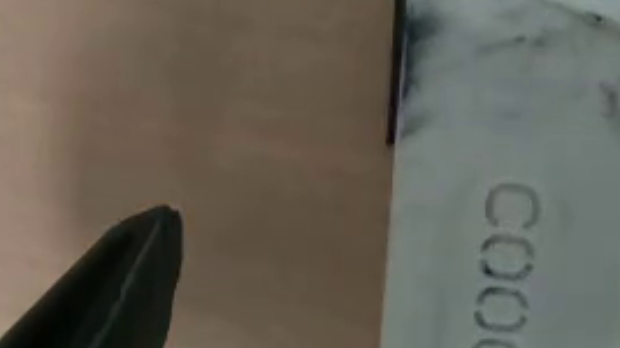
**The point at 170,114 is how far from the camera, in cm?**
approximately 15.1 cm

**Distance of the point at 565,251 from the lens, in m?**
approximately 0.134 m

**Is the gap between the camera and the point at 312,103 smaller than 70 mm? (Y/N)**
N

